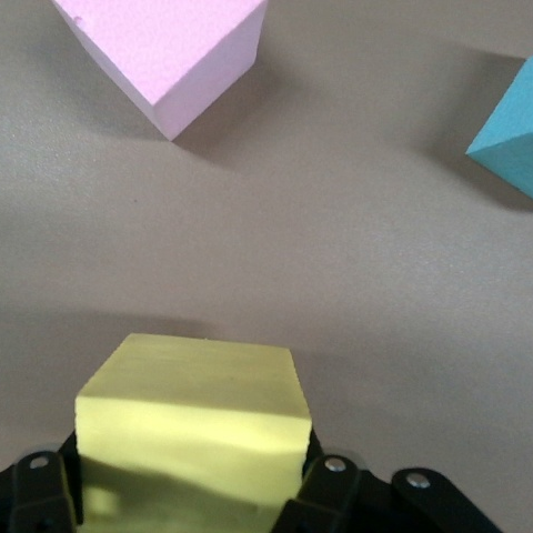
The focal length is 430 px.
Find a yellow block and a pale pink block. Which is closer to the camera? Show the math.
Yellow block: pixel (192, 426), depth ≈ 11.2 cm
Pale pink block: pixel (172, 52), depth ≈ 15.6 cm
Comparison: 11.2 < 15.6
Closer: yellow block
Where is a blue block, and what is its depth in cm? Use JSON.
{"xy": [528, 141], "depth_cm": 18.4}
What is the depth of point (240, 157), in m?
0.222
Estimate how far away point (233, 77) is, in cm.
21.1
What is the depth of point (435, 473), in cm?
10.6
